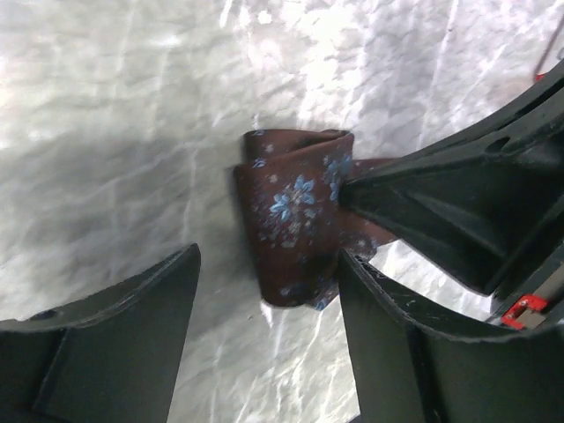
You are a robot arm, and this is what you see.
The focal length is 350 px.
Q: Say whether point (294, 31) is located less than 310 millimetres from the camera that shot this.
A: yes
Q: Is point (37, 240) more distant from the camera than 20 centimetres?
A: no
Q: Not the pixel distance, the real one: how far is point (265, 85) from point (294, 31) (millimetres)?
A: It's about 32 millimetres.
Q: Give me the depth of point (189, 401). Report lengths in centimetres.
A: Depth: 16.5 centimetres.
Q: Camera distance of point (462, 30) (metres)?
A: 0.252 metres from the camera.
